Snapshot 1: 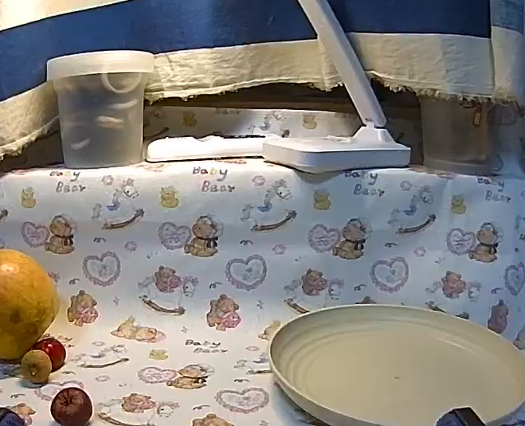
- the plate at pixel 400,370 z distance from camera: 347mm.
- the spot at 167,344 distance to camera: 399mm.
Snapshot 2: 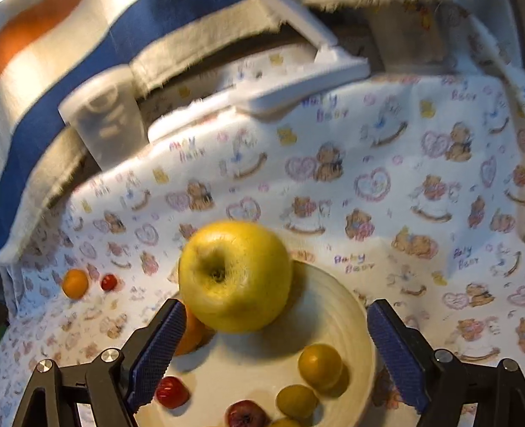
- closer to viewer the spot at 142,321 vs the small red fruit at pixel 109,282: The spot at 142,321.
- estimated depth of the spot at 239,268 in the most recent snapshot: 167mm.
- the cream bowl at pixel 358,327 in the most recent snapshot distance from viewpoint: 151mm.
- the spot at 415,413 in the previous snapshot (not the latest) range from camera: 296mm.
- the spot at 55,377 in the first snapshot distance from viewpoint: 332mm.
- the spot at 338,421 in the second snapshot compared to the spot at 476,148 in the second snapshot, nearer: The spot at 338,421 in the second snapshot.
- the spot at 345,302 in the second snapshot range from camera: 170mm.
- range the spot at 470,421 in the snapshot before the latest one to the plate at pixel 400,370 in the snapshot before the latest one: 273mm.
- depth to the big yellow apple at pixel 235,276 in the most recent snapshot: 166mm.
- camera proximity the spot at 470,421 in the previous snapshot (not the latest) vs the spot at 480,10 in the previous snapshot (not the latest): The spot at 470,421 in the previous snapshot (not the latest).
